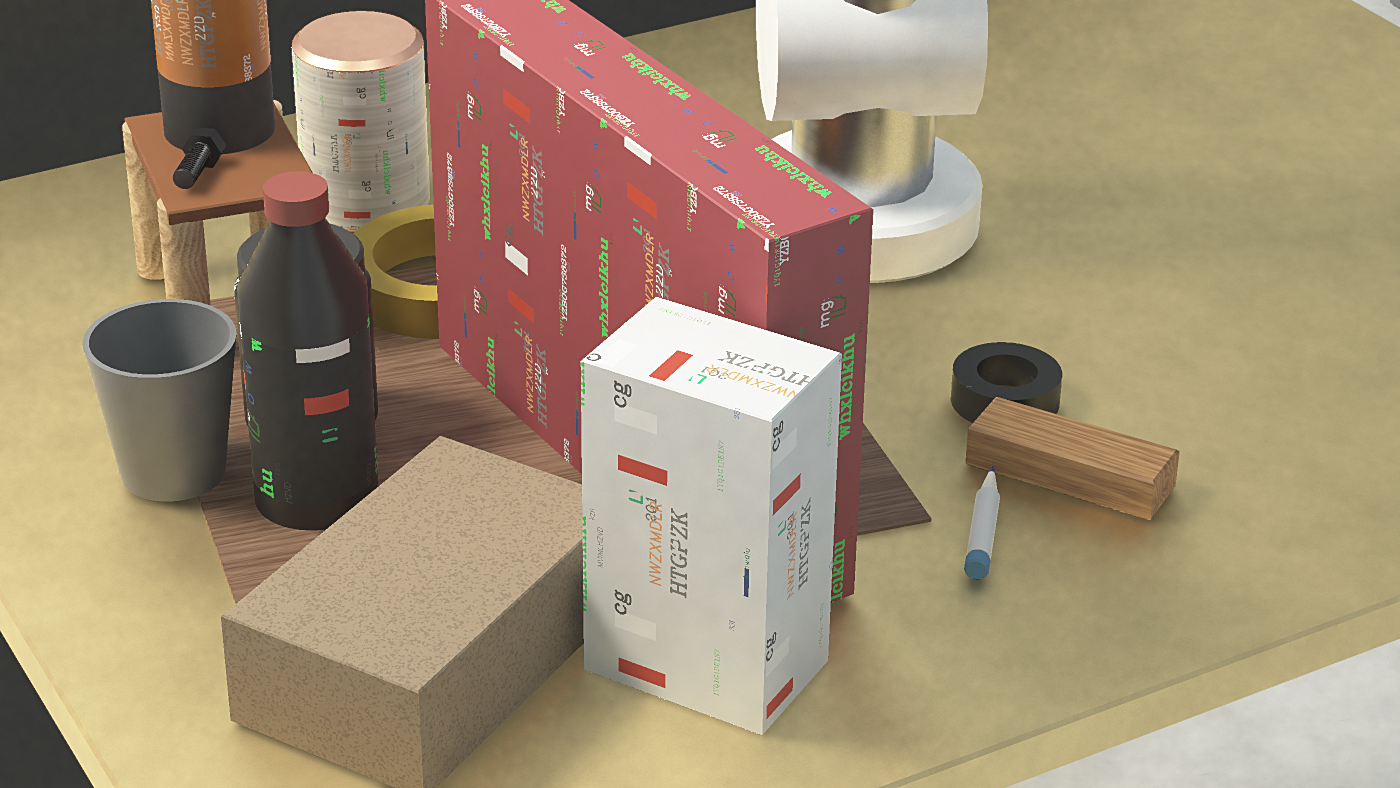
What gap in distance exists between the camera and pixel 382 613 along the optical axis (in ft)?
4.17

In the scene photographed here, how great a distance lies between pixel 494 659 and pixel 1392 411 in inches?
20.96

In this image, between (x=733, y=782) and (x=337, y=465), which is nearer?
(x=733, y=782)

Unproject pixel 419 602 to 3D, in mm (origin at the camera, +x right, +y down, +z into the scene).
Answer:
(-123, 91, 1277)

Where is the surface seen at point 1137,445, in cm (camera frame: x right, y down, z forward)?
(21.9, 2.6, 145.8)

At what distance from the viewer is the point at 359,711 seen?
49.19 inches

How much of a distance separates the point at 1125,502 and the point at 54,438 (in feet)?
1.79

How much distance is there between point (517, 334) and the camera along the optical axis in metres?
1.48

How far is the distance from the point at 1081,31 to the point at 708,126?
0.65 m

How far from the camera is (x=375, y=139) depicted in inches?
64.68

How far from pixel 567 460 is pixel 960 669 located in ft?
0.82

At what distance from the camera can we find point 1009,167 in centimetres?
175.8

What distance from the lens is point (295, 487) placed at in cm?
141.2

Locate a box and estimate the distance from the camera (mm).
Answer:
(708,511), 1251 mm

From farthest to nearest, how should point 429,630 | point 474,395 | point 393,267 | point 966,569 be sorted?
point 393,267 → point 474,395 → point 966,569 → point 429,630

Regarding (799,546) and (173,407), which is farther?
(173,407)

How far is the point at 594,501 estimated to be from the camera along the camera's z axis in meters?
1.28

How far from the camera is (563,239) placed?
1.41 meters
